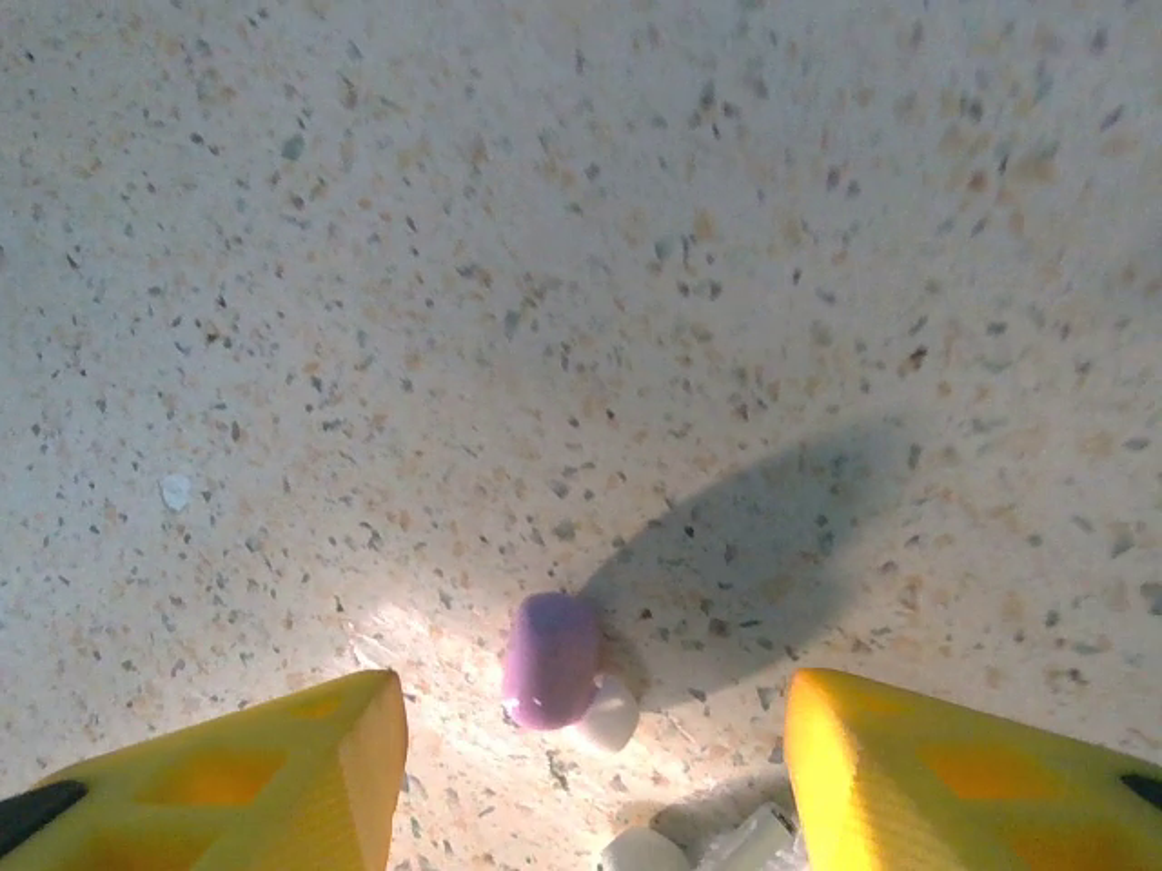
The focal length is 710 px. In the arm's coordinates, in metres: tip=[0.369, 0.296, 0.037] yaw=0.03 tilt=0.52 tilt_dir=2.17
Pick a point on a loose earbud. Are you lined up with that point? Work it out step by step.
Loose earbud: at (552, 657)
Spot straight below the gripper: (636, 649)
Error right in the picture ≈ -0.010 m
Error up in the picture ≈ 0.002 m
Picture right, in the arm's axes = (cos(yaw), sin(yaw)) = (cos(0.03), sin(0.03)) = (1.000, 0.030)
Picture up, in the arm's axes = (-sin(yaw), cos(yaw)) = (-0.030, 1.000)
Move = error right × picture right + error up × picture up = -0.010 × (1.000, 0.030) + 0.002 × (-0.030, 1.000) = (-0.010, 0.002) m
Goal = tip + move = (0.369, 0.296) + (-0.010, 0.002) = (0.359, 0.298) m
Length of the move = √((-0.010)² + 0.002²) = 0.010 m
Lined up (within 0.02 m)? 0.010 < 0.02, so yes
